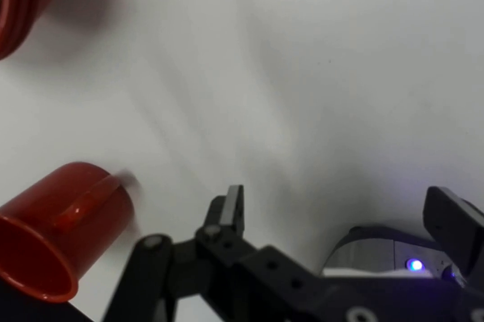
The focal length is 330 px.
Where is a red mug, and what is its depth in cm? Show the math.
Pixel: (51, 231)
Endpoints: (17, 196), (98, 257)
Apparent size = √((98 - 17)² + (257 - 196)²) = 101 px
True size ≈ 7.5 cm
Distance from the camera = focal length · true size / apparent size = 330 · 7.5 / 101 = 24.5 cm
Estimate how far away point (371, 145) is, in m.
0.21
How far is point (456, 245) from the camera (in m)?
0.13
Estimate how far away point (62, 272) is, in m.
0.28
